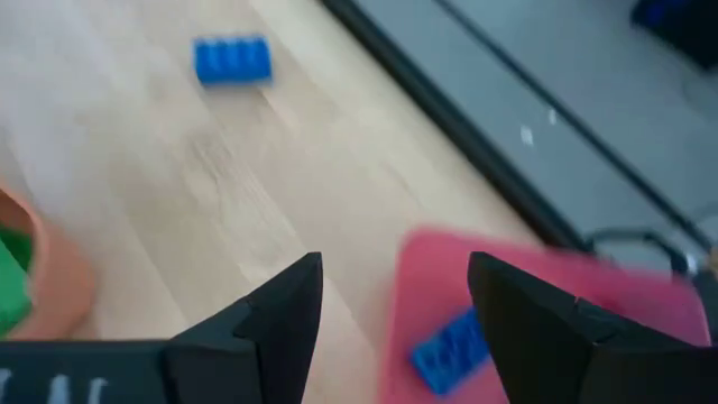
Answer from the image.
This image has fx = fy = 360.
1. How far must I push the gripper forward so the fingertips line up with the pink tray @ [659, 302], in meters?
0.09 meters
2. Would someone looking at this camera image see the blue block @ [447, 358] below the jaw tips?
Yes
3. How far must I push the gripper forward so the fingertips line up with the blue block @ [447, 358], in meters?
0.08 meters
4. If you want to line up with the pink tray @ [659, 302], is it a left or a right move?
Right
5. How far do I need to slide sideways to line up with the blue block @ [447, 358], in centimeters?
Right: 4 centimeters
